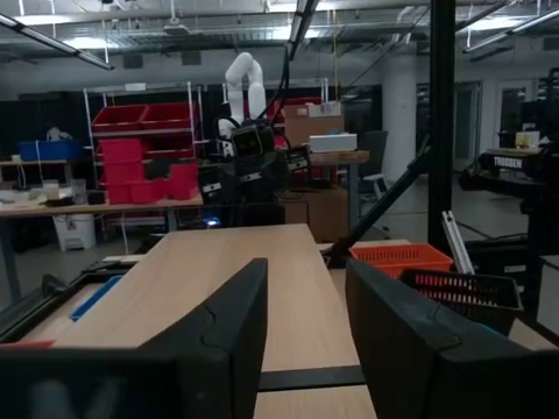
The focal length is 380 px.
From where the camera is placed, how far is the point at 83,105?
465.7 centimetres

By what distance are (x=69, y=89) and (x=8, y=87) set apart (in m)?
0.77

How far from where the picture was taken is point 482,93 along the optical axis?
522.9 centimetres

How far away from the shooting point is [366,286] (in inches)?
3.49

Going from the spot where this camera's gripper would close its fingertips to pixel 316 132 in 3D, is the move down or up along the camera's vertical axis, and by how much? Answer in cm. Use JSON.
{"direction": "up", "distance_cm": 58.4}

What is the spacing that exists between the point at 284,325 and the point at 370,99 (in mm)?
5310

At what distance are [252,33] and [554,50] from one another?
4.14 metres

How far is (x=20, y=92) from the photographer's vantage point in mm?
4830

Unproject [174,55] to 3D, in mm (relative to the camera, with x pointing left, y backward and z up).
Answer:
(1396, -4987, 2041)

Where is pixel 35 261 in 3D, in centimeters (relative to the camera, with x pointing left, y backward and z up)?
(251.9, -384.8, -53.6)

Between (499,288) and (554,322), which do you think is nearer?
(499,288)

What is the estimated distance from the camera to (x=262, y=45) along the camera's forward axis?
16.991 ft

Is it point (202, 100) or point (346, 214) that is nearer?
point (346, 214)

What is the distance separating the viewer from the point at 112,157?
2.27 metres

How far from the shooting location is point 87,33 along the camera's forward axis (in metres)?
4.69

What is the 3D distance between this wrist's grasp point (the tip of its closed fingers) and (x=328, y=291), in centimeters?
19.9

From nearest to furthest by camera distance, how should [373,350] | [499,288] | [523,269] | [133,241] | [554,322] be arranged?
[373,350] < [499,288] < [523,269] < [554,322] < [133,241]

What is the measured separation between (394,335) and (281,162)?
530mm

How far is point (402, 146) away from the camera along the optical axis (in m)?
5.20

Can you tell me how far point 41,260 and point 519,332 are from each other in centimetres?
440.5

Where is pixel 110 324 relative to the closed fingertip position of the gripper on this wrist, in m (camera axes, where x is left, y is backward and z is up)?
(0.129, -0.154, -0.061)

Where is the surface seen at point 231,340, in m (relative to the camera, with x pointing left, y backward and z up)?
(0.008, -0.061, -0.021)

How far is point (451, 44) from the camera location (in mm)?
715

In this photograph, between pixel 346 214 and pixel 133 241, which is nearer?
pixel 346 214

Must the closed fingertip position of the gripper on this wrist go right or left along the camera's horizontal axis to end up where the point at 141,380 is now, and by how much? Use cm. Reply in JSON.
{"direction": "left", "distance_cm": 2.2}

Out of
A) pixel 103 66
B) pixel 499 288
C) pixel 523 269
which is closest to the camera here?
pixel 499 288

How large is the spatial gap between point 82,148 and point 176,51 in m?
1.77
